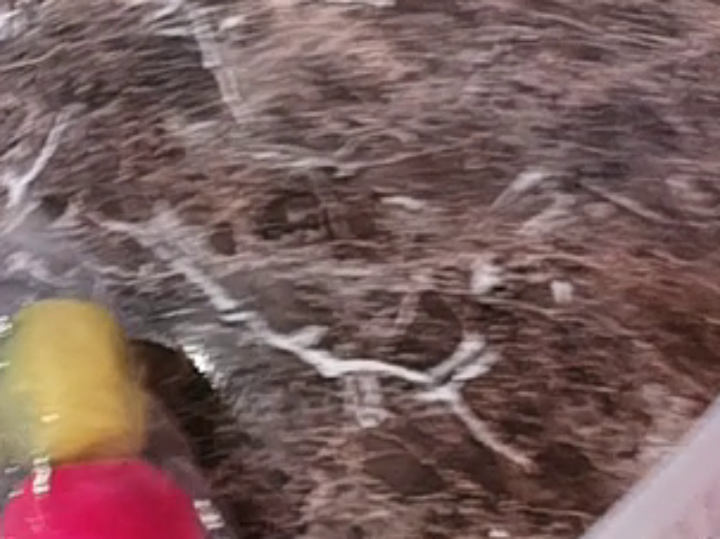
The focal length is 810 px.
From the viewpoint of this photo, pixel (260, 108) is 370 mm away.
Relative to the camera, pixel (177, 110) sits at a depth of 382 mm.
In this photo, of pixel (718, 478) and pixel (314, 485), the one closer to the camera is pixel (718, 478).
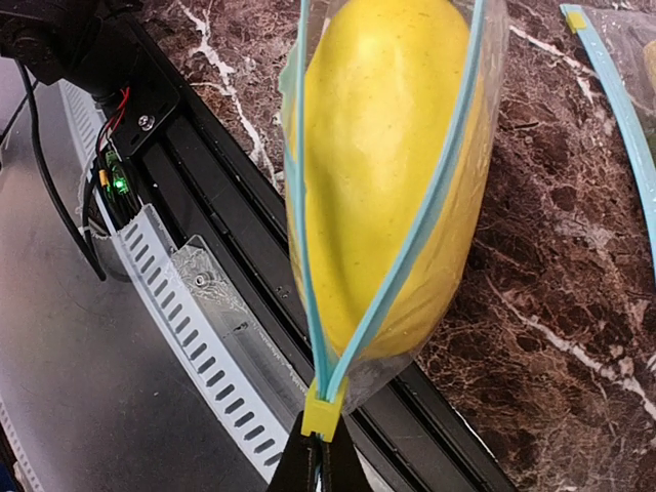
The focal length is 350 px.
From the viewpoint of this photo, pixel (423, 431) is 176 mm away.
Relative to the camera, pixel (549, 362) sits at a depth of 160 mm.
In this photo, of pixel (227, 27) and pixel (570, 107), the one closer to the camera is pixel (570, 107).
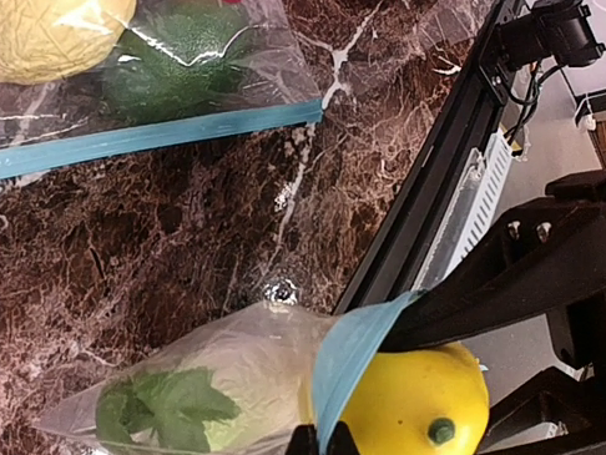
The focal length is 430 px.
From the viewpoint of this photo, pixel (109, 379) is 205 mm away.
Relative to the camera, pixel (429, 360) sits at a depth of 116 mm.
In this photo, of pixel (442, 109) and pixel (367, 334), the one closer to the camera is pixel (367, 334).
